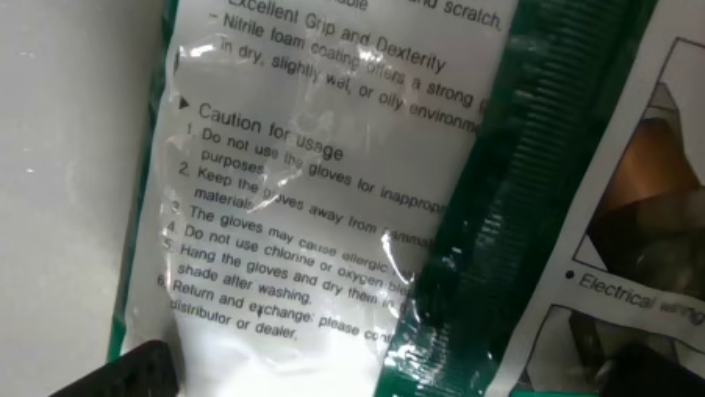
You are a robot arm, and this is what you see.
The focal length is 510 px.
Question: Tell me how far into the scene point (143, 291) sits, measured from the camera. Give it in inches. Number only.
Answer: 3.8

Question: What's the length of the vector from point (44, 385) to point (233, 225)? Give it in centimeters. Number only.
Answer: 6.8

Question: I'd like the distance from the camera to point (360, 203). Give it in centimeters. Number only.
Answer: 8.8

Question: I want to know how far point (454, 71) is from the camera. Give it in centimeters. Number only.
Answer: 8.1

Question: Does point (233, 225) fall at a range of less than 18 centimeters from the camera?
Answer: yes

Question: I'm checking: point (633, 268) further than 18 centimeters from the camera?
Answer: no

